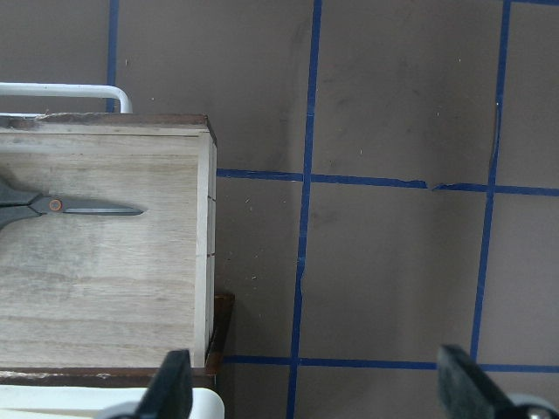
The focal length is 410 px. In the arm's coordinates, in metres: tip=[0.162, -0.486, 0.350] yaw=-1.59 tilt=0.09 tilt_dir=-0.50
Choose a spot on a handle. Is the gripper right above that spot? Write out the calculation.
Handle: at (9, 89)
Spot straight below the gripper: (281, 251)
Gap right in the image: about -0.244 m
Gap up in the image: about 0.170 m
Image right, in the arm's axes = (cos(yaw), sin(yaw)) = (cos(-1.59), sin(-1.59)) = (-0.019, -1.000)
Image up, in the arm's axes = (-sin(yaw), cos(yaw)) = (1.000, -0.019)
Move = gap right * image right + gap up * image up = -0.244 * (-0.019, -1.000) + 0.170 * (1.000, -0.019) = (0.175, 0.241) m
Target = tip + move = (0.162, -0.486) + (0.175, 0.241) = (0.337, -0.245) m
Length of the move = sqrt(0.175^2 + 0.241^2) = 0.298 m
Lined up (within 0.02 m)? 0.298 >= 0.02, so no
